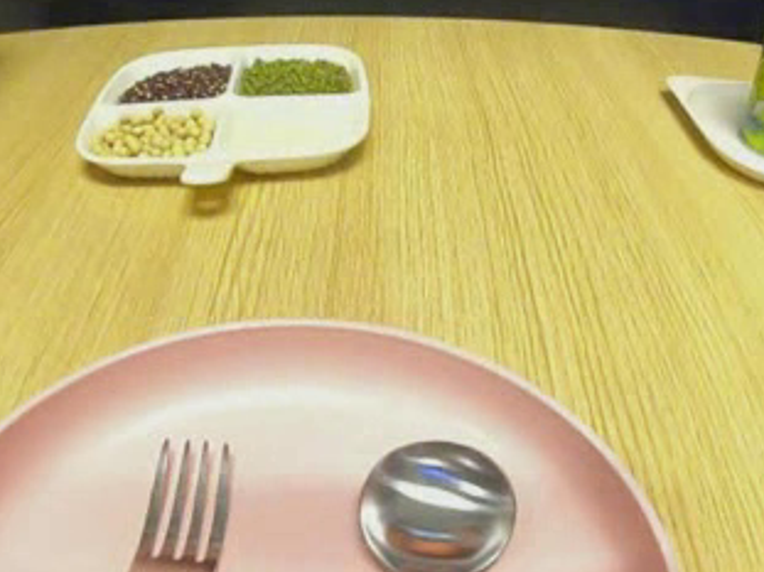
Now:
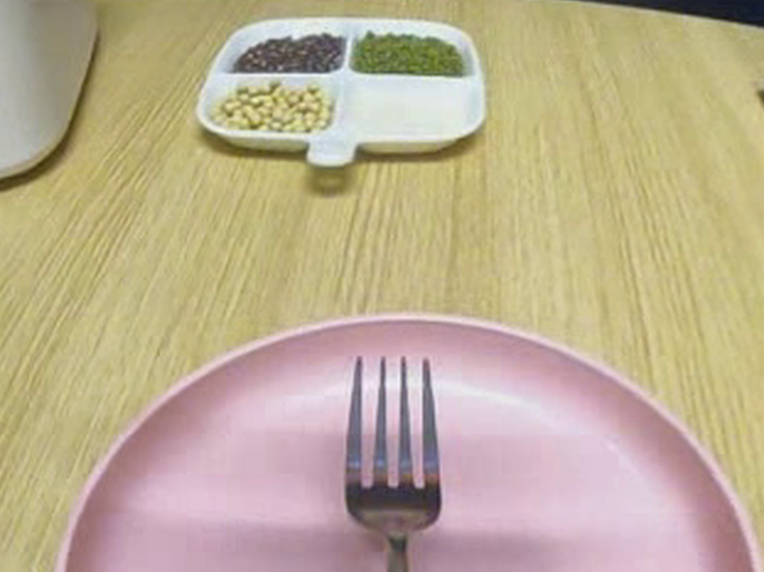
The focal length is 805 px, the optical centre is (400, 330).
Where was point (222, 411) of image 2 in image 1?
[78, 428]
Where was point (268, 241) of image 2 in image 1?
[144, 265]
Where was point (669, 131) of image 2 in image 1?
[564, 134]
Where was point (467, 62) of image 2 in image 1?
[354, 80]
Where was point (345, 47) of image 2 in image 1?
[231, 75]
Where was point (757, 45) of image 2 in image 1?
[660, 49]
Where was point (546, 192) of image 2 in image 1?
[433, 199]
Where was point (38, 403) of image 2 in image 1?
out of view
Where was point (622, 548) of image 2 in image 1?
[519, 556]
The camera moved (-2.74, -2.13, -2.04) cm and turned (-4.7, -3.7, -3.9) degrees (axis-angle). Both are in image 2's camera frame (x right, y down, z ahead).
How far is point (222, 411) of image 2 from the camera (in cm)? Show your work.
In image 1: (78, 428)
Lens distortion: too large to triangulate
Depth ~ 26.2 cm
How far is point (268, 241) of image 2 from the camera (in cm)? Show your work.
In image 1: (144, 265)
Lens distortion: too large to triangulate
Depth ~ 35.8 cm
